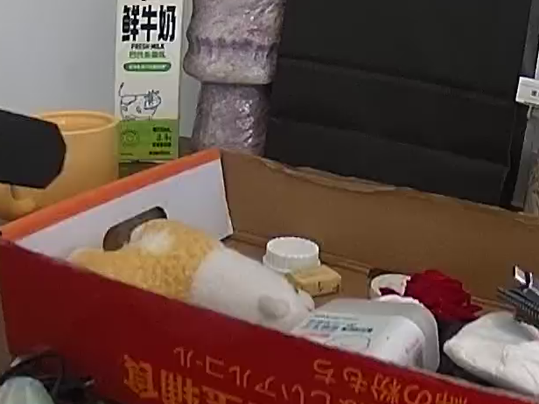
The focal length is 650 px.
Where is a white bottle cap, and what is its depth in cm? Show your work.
Pixel: (290, 252)
Endpoints: (264, 255), (318, 255)
Apparent size = 318 - 264 = 54 px
True size ≈ 3.8 cm
Distance from the camera = focal length × true size / apparent size = 650 × 3.8 / 54 = 45.7 cm
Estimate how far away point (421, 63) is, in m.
0.598
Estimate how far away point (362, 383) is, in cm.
23.7
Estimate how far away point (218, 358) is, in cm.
25.6
